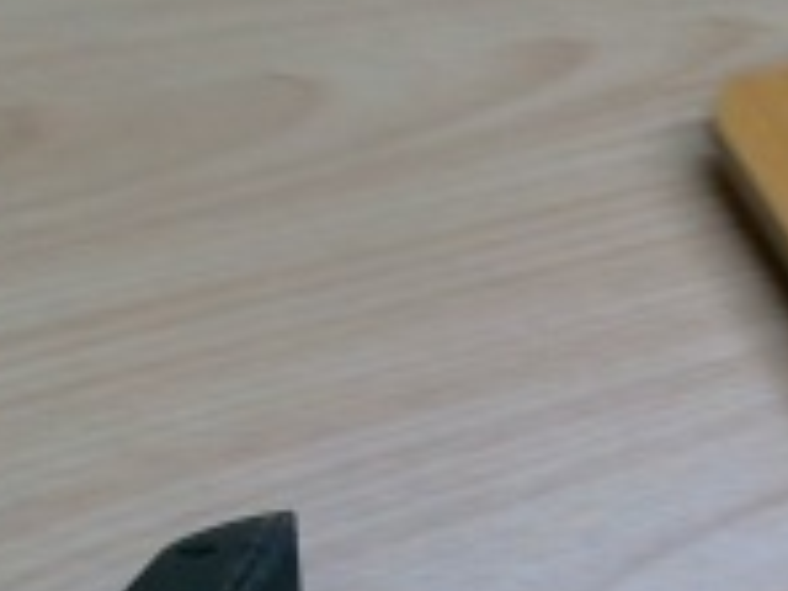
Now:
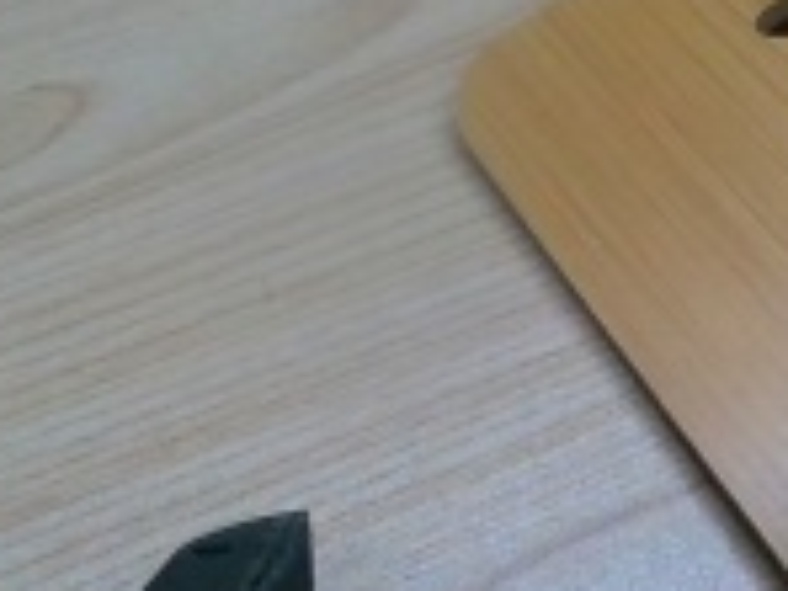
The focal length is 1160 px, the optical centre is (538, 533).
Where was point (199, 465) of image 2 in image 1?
[452, 414]
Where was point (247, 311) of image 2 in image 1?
[478, 293]
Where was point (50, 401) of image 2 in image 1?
[319, 346]
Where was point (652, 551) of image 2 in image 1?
out of view
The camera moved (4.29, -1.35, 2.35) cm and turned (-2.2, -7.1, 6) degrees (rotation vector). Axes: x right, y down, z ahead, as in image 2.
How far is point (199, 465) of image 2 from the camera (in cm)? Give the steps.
In image 1: (452, 414)
Lens distortion: small
With the camera's turn undone = (452, 414) rotated by (2.2, 7.1, -6) degrees = (581, 371)
Disparity in x = 581 - 199 = 382 px
Pixels from centre = 581 - 538 = 43 px
Depth = (focal length × move right - pixels from centre × move ahead) / disparity = (1160 × 4.29 - 43 × 2.35) / 382 = (4976.4 - 101.05) / 382 = 4875.35 / 382 = 12.8 cm
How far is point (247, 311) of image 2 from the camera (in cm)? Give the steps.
In image 1: (478, 293)
Lens distortion: small
With the camera's turn undone = (478, 293) rotated by (2.2, 7.1, -6) degrees = (594, 246)
Disparity in x = 594 - 247 = 347 px
Pixels from centre = 594 - 538 = 56 px
Depth = (focal length × move right - pixels from centre × move ahead) / disparity = (1160 × 4.29 - 56 × 2.35) / 347 = (4976.4 - 131.6) / 347 = 4844.8 / 347 = 14.0 cm
